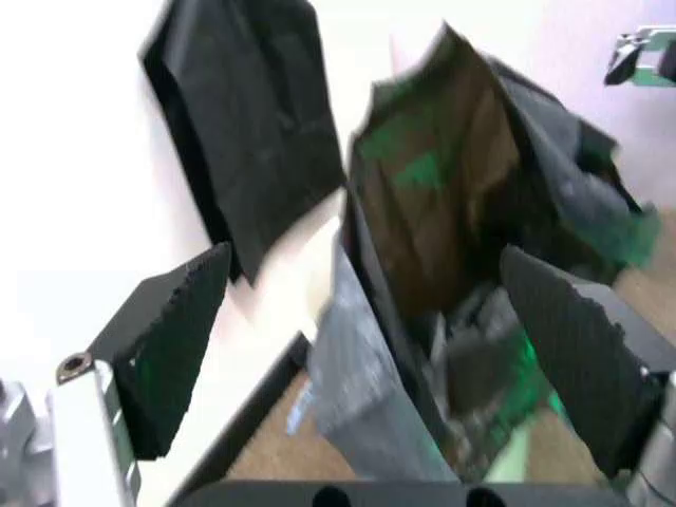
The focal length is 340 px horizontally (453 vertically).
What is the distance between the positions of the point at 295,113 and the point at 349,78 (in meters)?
0.221

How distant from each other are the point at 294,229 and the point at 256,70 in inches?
8.42

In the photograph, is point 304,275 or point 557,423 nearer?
point 557,423

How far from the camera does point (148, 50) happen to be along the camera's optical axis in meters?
0.416

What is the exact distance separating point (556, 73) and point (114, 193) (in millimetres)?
816

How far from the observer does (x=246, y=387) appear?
1.918ft

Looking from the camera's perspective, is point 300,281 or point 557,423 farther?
point 300,281

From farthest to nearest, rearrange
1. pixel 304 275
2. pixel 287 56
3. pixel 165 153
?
pixel 304 275
pixel 287 56
pixel 165 153

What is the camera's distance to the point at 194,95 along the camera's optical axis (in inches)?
16.84

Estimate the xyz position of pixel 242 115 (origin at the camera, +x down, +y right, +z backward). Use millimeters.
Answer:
(-155, -140, -500)

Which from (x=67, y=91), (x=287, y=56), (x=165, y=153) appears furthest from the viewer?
(x=287, y=56)

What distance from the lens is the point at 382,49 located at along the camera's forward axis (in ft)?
2.789

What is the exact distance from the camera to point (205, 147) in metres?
0.444

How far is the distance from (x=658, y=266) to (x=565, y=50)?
35.3 cm

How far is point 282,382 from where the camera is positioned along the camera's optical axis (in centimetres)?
64.2

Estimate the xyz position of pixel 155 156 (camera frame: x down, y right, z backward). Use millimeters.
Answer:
(-97, -238, -443)

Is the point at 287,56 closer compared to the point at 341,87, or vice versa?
the point at 287,56

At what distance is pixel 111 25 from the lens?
39.4cm

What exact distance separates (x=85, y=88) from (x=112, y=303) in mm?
188

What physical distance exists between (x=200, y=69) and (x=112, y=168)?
14.1cm

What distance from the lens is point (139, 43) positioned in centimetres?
41.9

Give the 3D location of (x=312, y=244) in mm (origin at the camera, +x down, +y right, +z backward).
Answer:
(-18, -52, -697)

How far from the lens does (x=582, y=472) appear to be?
0.426 m
